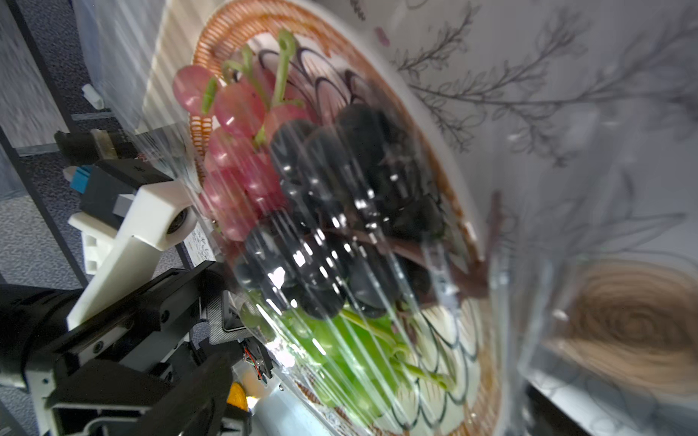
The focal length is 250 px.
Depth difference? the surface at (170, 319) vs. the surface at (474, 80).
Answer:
100 millimetres
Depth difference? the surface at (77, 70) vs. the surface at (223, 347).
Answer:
114 millimetres
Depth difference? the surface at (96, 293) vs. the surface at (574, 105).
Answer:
76 millimetres
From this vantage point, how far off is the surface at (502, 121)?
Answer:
76 millimetres
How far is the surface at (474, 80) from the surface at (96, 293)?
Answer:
205 millimetres
